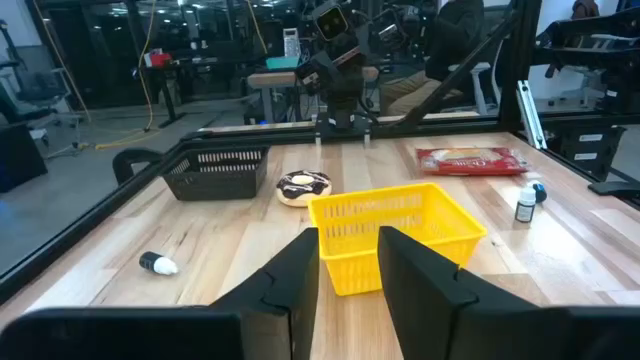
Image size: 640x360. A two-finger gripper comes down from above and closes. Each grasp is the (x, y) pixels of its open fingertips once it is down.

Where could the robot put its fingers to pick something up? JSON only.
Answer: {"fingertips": [[308, 284], [391, 273]]}

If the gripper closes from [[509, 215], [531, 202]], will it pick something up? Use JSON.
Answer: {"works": true}

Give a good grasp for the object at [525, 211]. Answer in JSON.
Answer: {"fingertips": [[505, 210], [540, 211]]}

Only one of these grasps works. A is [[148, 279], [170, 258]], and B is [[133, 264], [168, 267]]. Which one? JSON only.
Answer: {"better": "A", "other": "finger_hits_object"}

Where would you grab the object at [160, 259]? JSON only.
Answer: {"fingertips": [[146, 279], [173, 258]]}

